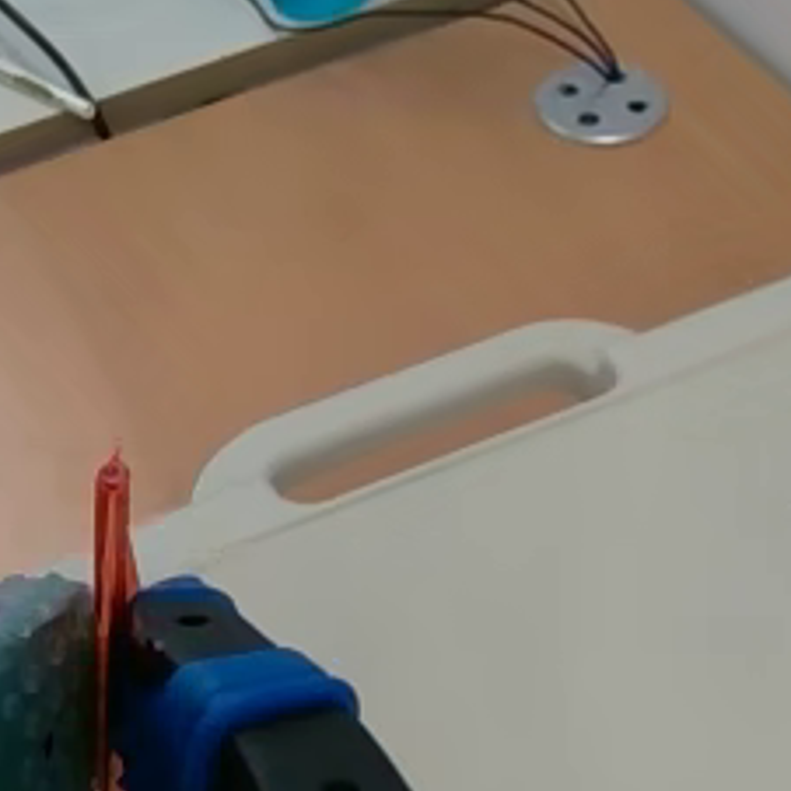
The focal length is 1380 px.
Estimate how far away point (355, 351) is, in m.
0.714
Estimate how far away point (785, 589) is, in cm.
34.0
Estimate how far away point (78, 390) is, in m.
0.716
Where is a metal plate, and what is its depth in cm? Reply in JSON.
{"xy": [589, 110], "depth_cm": 80.2}
